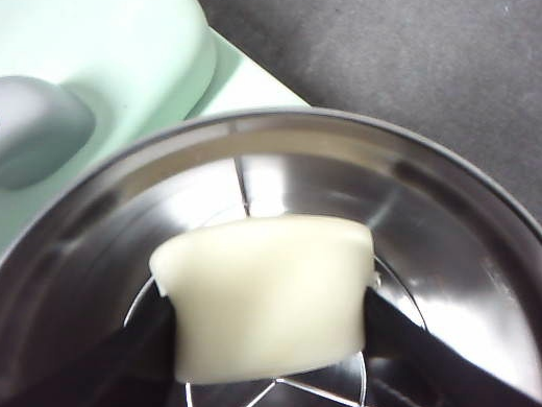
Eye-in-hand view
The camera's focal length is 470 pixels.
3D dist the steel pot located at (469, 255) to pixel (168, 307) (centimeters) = 7.8
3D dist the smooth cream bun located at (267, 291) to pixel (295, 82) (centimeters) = 17.8
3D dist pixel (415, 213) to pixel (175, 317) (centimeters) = 7.0
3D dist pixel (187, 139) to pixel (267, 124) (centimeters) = 2.0
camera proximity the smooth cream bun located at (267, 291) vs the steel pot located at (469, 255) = smooth cream bun
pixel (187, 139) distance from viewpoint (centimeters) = 11.3
